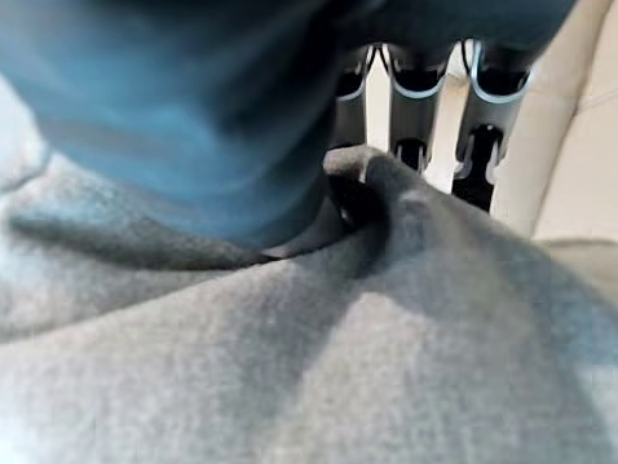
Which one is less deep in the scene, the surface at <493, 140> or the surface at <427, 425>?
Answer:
It's the surface at <427, 425>.
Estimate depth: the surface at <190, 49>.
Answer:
Maybe 4.6 centimeters.
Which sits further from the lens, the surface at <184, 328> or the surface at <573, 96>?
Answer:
Probably the surface at <573, 96>.
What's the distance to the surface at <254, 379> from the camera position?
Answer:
Maybe 7.1 centimeters.
